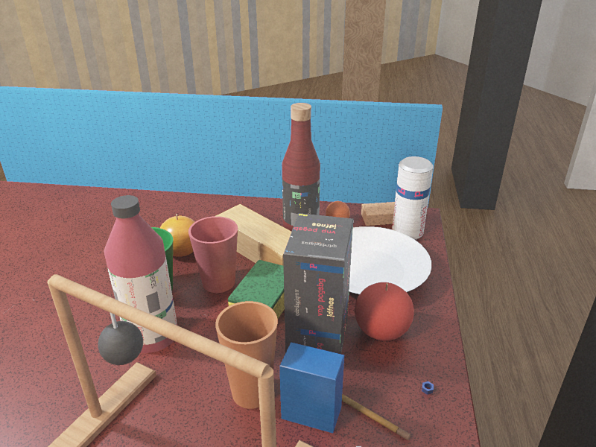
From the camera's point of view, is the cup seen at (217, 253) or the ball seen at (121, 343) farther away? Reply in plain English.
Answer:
The cup lies farther out.
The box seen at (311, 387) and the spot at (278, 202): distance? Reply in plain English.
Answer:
About 50.0 centimeters apart.
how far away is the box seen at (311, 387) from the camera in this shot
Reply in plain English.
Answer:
Roughly 56.3 centimeters.
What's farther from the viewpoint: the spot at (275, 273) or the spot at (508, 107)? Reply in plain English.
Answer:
The spot at (508, 107) lies farther out.
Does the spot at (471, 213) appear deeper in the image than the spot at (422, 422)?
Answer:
Yes.
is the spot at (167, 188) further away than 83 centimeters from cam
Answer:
Yes.
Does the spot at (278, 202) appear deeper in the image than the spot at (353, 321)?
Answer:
Yes.
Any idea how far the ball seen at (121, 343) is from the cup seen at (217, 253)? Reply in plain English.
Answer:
They're about 27.9 centimeters apart.
